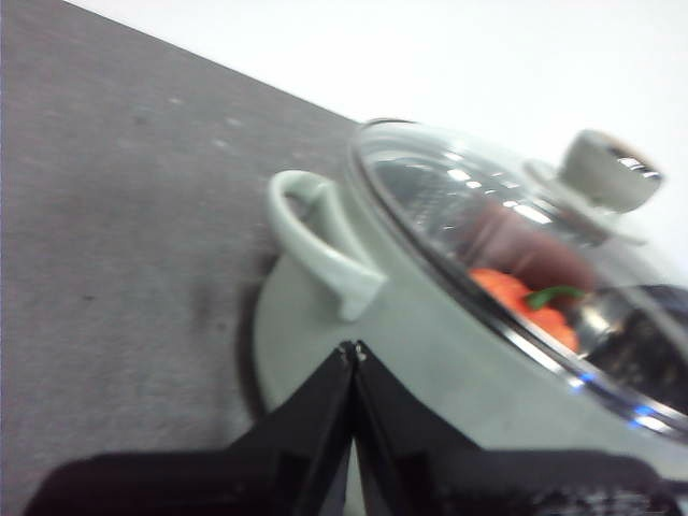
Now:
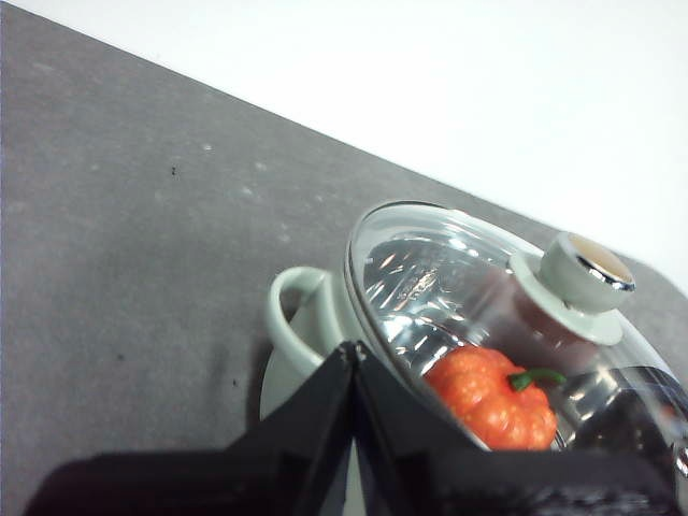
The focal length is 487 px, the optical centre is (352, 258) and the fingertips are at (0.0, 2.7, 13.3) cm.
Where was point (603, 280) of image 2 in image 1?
[633, 170]
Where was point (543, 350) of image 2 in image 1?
[561, 264]
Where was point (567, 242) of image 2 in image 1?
[590, 137]
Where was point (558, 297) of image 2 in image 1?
[584, 195]
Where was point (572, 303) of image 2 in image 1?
[599, 200]
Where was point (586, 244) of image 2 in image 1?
[609, 140]
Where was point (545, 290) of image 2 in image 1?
[570, 190]
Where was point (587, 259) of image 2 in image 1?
[615, 150]
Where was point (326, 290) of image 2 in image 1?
[330, 197]
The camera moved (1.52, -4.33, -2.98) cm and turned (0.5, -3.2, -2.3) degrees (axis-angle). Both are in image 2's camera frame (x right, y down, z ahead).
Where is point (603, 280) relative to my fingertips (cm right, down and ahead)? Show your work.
In image 1: (633, 170)
Lens distortion: small
With the camera's turn undone = (633, 170) rotated by (-0.5, 3.2, 2.3) degrees = (673, 184)
Shift in y = 184 - 280 = -96 px
Pixels from centre = 184 - 258 = -74 px
Depth = (focal length * move down - pixels from centre * move ahead) / shift = (487 * (-4.33) - (-74) * (-2.98)) / (-96) = (-2108.71 - 220.52) / (-96) = -2329.23 / (-96) = 24.3 cm
Right of the camera = (x - centre x) * depth / focal length = (603 - 352) * 24.3 / 487 = 12.5 cm
Down from the camera = (y - centre y) * depth / focal length = (280 - 258) * 24.3 / 487 = 1.1 cm
Offset = (right, down, depth) - fingertips = (12.5, 1.1, 24.3) - (0.0, 2.7, 13.3) = (12.5, -1.6, 11.0) cm
Between the fingers? no
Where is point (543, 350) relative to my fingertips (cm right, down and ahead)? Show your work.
In image 1: (561, 264)
Lens distortion: small
With the camera's turn undone = (561, 264) rotated by (-0.5, 3.2, 2.3) degrees = (594, 278)
Shift in y = 278 - 350 = -72 px
Pixels from centre = 278 - 258 = 20 px
Depth = (focal length * move down - pixels from centre * move ahead) / shift = (487 * (-4.33) - 20 * (-2.98)) / (-72) = (-2108.71 - (-59.6)) / (-72) = -2049.11 / (-72) = 28.5 cm
Right of the camera = (x - centre x) * depth / focal length = (543 - 352) * 28.5 / 487 = 11.2 cm
Down from the camera = (y - centre y) * depth / focal length = (350 - 258) * 28.5 / 487 = 5.4 cm
Offset = (right, down, depth) - fingertips = (11.2, 5.4, 28.5) - (0.0, 2.7, 13.3) = (11.2, 2.7, 15.2) cm
Between the fingers? no
